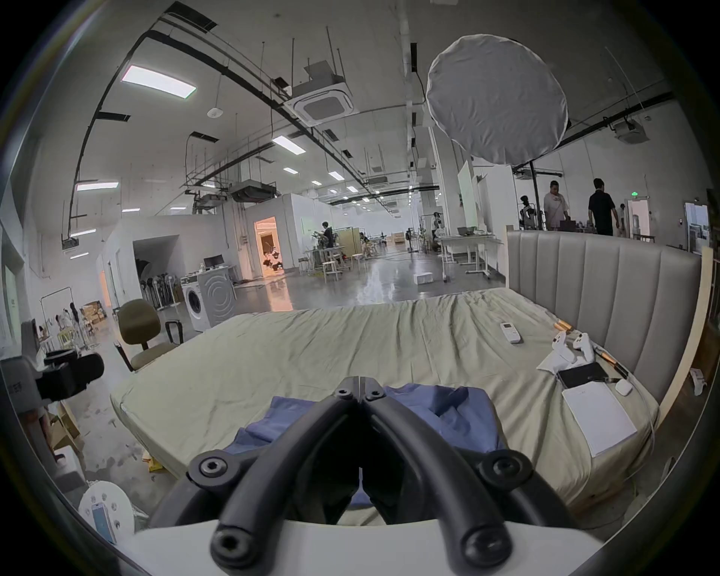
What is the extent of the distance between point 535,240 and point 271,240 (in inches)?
317.35

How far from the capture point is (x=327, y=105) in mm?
2667

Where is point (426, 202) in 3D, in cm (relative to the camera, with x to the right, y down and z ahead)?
(232.3, -301.9, 690.3)

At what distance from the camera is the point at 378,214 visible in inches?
292.07

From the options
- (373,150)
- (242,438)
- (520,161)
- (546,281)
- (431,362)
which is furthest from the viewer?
(373,150)

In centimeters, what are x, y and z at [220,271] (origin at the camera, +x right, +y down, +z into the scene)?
(-198.7, -23.5, 260.0)

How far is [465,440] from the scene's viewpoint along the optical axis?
11.86 inches

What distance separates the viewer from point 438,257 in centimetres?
591.7

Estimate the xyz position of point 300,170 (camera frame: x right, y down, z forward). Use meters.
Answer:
(-2.305, -4.559, 7.264)

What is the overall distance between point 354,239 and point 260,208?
389.1 cm

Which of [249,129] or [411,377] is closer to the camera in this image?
[411,377]

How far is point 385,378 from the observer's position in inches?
22.65

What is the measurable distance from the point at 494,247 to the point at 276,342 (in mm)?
3705

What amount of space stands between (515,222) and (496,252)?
0.978 m

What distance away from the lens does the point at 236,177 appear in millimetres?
6440

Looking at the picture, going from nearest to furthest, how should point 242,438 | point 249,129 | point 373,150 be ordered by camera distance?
point 242,438, point 249,129, point 373,150

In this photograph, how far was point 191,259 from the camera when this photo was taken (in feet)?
18.522

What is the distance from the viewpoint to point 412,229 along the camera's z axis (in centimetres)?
700.3

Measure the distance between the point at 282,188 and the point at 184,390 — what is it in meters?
8.258

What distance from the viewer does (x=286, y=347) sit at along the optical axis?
84.5cm

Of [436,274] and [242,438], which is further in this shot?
[436,274]

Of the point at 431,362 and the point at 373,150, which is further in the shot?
the point at 373,150

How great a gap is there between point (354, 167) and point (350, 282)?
5492mm
